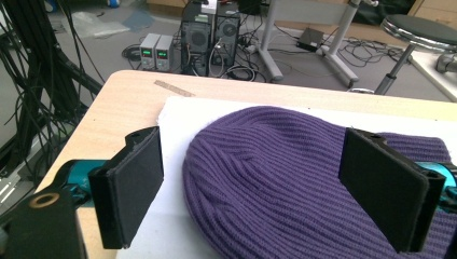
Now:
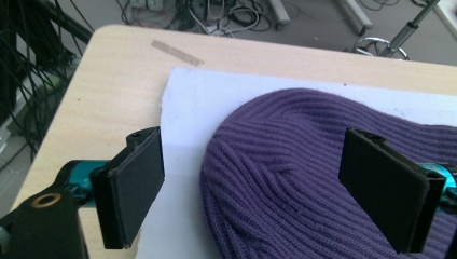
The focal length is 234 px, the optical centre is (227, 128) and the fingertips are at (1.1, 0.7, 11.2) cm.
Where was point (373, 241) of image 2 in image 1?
[322, 212]
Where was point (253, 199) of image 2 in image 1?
[222, 178]
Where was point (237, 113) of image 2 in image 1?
[215, 123]
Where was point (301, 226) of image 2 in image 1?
[261, 200]
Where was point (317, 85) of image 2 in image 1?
[282, 106]
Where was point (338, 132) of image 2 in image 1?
[297, 136]
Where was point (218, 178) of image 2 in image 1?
[195, 162]
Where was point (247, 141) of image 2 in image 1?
[220, 139]
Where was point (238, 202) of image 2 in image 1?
[210, 177]
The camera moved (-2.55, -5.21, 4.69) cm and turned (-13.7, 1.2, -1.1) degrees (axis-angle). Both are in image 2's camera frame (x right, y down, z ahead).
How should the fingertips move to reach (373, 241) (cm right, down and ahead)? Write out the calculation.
Same point in image 1: (322, 212)
Lens distortion: small
With the camera's turn undone = (322, 212) rotated by (13.7, -1.2, 1.1) degrees = (310, 154)
Parallax in y = 154 − 241 = -87 px
Pixels from centre = 154 − 128 = 26 px
Depth = (focal length × move down − pixels from centre × move ahead) ÷ parallax = (234 × (-5.21) − 26 × 4.69) ÷ (-87) = (-1219.14 − 121.94) ÷ (-87) = -1341.08 ÷ (-87) = 15.4 cm
Right of the camera = (x − centre x) × depth ÷ focal length = (373 − 227) × 15.4 ÷ 234 = 9.6 cm
Down from the camera = (y − centre y) × depth ÷ focal length = (241 − 128) × 15.4 ÷ 234 = 7.4 cm
From the fingertips = (right, down, depth) − fingertips = (9.6, 7.4, 15.4) − (1.1, 0.7, 11.2) = (8.5, 6.7, 4.2) cm
Between the fingers? no
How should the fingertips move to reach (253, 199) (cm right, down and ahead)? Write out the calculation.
Same point in image 1: (222, 178)
Lens distortion: small
With the camera's turn undone = (222, 178) rotated by (13.7, -1.2, 1.1) degrees = (217, 121)
Parallax in y = 121 − 199 = -78 px
Pixels from centre = 121 − 128 = -7 px
Depth = (focal length × move down − pixels from centre × move ahead) ÷ parallax = (234 × (-5.21) − (-7) × 4.69) ÷ (-78) = (-1219.14 − (-32.83)) ÷ (-78) = -1186.31 ÷ (-78) = 15.2 cm
Right of the camera = (x − centre x) × depth ÷ focal length = (253 − 227) × 15.2 ÷ 234 = 1.7 cm
Down from the camera = (y − centre y) × depth ÷ focal length = (199 − 128) × 15.2 ÷ 234 = 4.6 cm
From the fingertips = (right, down, depth) − fingertips = (1.7, 4.6, 15.2) − (1.1, 0.7, 11.2) = (0.6, 3.9, 4.0) cm
Between the fingers? no
